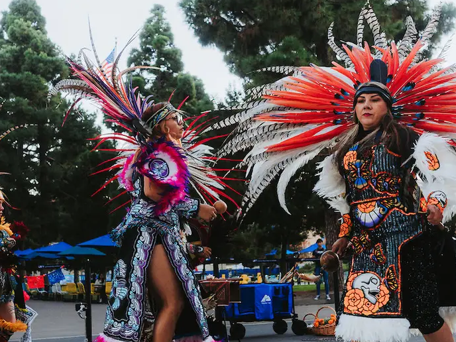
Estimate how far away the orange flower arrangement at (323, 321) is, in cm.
875.0
